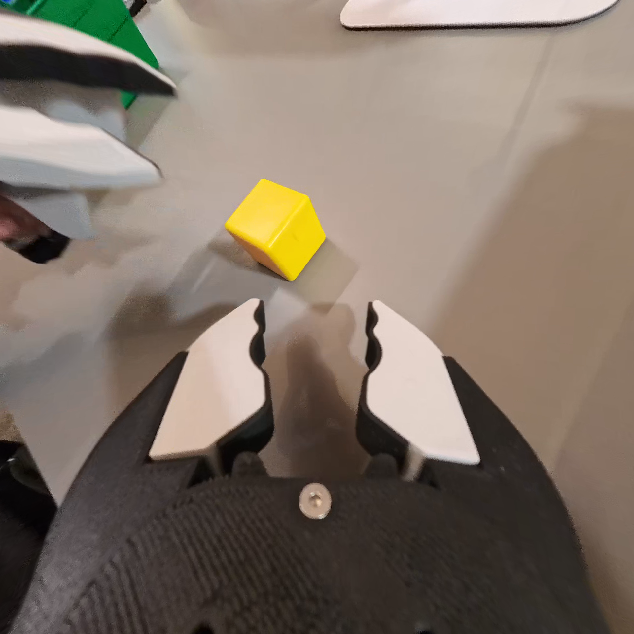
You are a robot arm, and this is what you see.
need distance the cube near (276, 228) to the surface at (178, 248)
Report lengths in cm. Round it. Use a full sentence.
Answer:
A straight line from the cube near (276, 228) to the surface at (178, 248) would be 13 cm long.
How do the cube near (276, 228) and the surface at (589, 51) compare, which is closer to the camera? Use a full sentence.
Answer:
Between the cube near (276, 228) and the surface at (589, 51), the lens is nearest to the cube near (276, 228).
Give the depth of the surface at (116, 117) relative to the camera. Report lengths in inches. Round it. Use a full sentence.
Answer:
The range from the camera to the surface at (116, 117) is 6 in.
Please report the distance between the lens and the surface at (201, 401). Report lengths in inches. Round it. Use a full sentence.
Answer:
The surface at (201, 401) lies at roughly 3 in from the camera.
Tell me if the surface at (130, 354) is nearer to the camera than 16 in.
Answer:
yes
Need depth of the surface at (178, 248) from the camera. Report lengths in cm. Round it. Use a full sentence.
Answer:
The surface at (178, 248) is at a depth of 23 cm.
